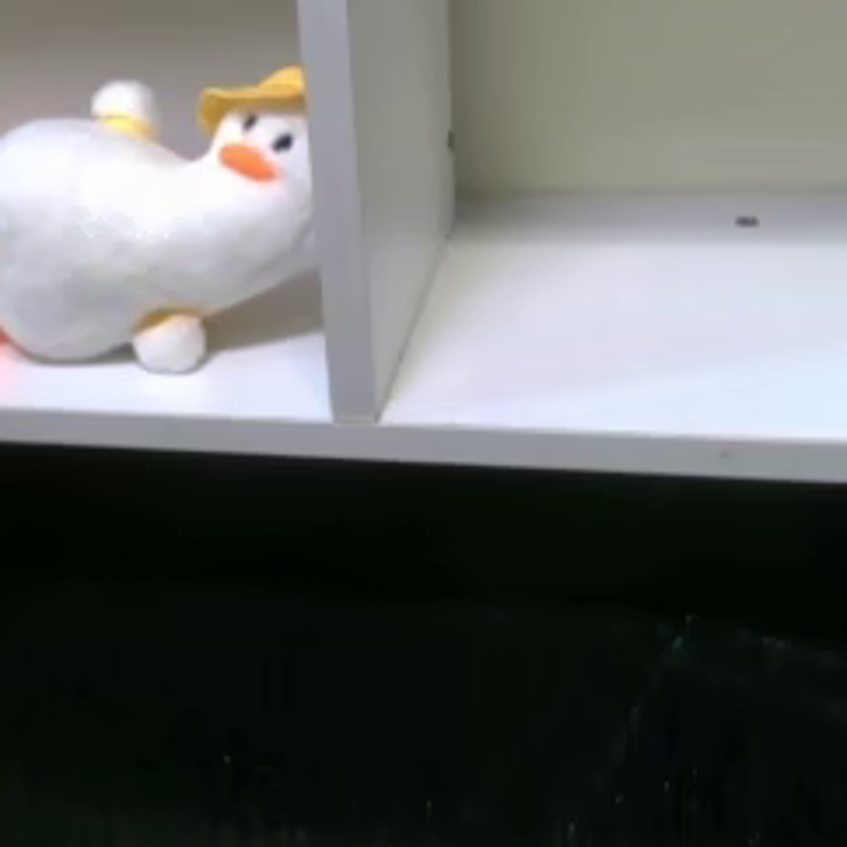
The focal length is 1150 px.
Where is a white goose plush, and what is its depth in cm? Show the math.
Pixel: (134, 239)
Edge pixels: (61, 122), (84, 359)
Apparent size = sqrt((84 - 61)^2 + (359 - 122)^2) = 238 px
Real size ≈ 7.5 cm
Depth = focal length * real size / apparent size = 1150 * 7.5 / 238 = 36.2 cm
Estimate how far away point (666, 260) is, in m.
0.40
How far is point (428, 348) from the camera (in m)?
0.36
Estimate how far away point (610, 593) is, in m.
0.38
